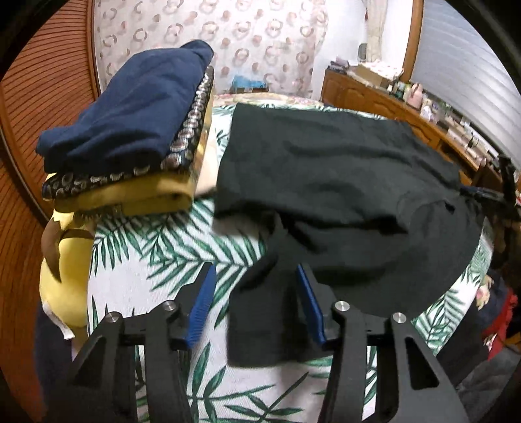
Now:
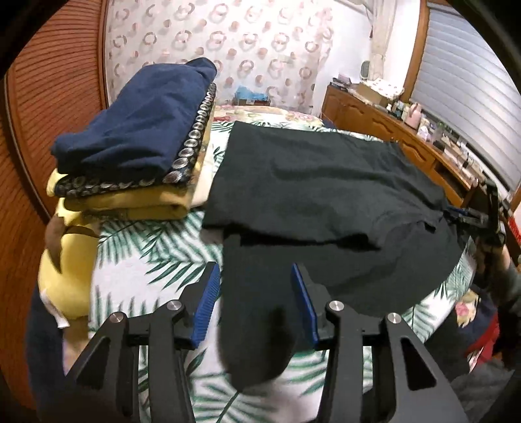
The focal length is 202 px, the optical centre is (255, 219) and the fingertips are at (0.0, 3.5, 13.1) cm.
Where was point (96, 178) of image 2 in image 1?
[84, 172]
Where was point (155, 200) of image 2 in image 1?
[152, 190]
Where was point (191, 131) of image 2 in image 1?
[190, 111]
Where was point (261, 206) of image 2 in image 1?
[274, 189]
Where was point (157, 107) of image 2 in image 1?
[150, 89]
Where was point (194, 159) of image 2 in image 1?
[196, 140]
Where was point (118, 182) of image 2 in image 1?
[109, 174]
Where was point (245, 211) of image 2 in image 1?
[257, 196]
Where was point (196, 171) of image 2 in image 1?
[199, 154]
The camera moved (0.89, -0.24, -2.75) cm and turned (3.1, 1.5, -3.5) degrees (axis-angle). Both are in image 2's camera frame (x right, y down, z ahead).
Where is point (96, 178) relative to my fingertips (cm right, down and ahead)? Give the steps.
In image 1: (84, 172)
Lens distortion: too large to triangulate
Estimated depth: about 15.3 cm
Right of the camera: about -16.0 cm
Down from the camera: about -4.1 cm
Offset = (right, down, depth) - fingertips = (-16.0, -4.1, 15.3) - (0.0, 3.5, 13.1) = (-16.0, -7.6, 2.2) cm
If I closed now, would that point be between the fingertips? no
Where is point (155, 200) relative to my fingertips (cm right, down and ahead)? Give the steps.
In image 1: (152, 190)
Lens distortion: too large to triangulate
Estimated depth: about 16.7 cm
Right of the camera: about -9.1 cm
Down from the camera: about -1.7 cm
Offset = (right, down, depth) - fingertips = (-9.1, -1.7, 16.7) - (0.0, 3.5, 13.1) = (-9.1, -5.2, 3.6) cm
If I closed now, would that point be between the fingertips? no
